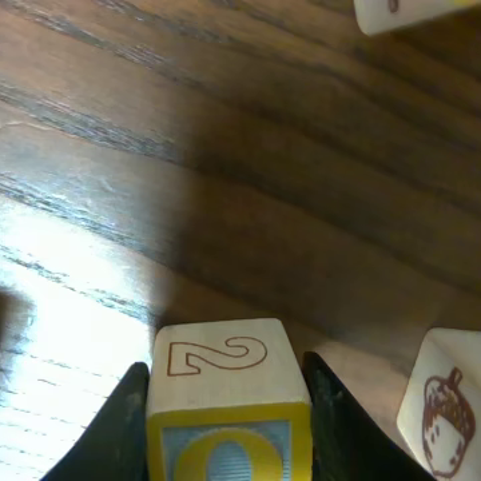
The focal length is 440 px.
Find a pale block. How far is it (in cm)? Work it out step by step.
Position in the image: (229, 401)
Endpoints: (147, 400), (309, 400)
Size in pixels = 309 - 147 = 162 px
Real size ≈ 2.9 cm
Distance = focal length · real size / size in pixels = 440 · 2.9 / 162 = 7.9 cm
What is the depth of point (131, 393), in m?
0.079
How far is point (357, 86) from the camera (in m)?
0.087
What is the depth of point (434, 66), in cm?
8.7
